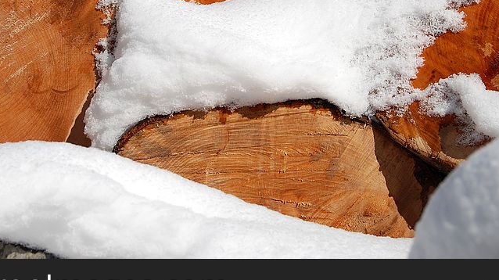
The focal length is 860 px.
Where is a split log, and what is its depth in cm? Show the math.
Location: (293, 163)
Edge pixels: (131, 130), (432, 191)
Size in the image = sqrt((432 - 131)^2 + (191 - 130)^2) = 307 px
Actual size: about 35.0 cm
Depth = focal length * actual size / size in the image = 860 * 35.0 / 307 = 98.0 cm
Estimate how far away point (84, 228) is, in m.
0.783
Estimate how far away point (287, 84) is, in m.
0.964
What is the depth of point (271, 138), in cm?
97.5
